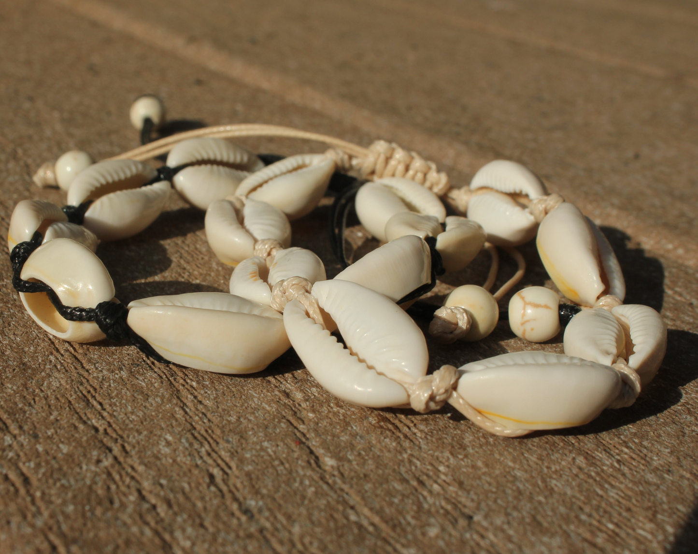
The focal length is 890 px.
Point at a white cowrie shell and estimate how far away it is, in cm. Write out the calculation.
Position in the image: (538, 389)
Edge pixels: (457, 388), (619, 390)
Apparent size = √((619 - 457)² + (390 - 388)²) = 162 px
Physical size ≈ 1.8 cm
Depth = focal length · physical size / apparent size = 890 · 1.8 / 162 = 9.9 cm
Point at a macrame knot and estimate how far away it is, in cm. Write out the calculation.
Position in the image: (401, 166)
Edge pixels: (354, 158), (449, 181)
Apparent size = √((449 - 354)² + (181 - 158)²) = 98 px
Physical size ≈ 1.6 cm
Depth = focal length · physical size / apparent size = 890 · 1.6 / 98 = 14.5 cm
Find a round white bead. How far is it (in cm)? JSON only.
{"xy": [534, 314], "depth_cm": 11.4}
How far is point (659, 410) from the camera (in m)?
0.108
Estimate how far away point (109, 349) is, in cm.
11.1
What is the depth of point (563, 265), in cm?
11.8
